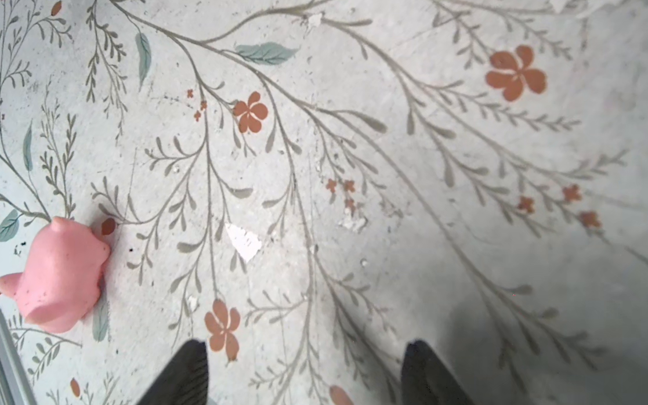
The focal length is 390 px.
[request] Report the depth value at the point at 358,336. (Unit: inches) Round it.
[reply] 5 in.
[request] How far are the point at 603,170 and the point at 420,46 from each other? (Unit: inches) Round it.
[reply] 2 in.
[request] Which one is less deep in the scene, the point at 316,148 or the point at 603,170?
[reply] The point at 603,170.
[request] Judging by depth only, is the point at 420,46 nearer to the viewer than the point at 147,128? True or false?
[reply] True.
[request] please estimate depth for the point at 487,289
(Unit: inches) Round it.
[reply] 4 in.
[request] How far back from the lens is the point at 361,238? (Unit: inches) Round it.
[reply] 5 in.
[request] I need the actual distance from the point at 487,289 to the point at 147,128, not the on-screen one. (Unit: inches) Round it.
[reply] 6 in.
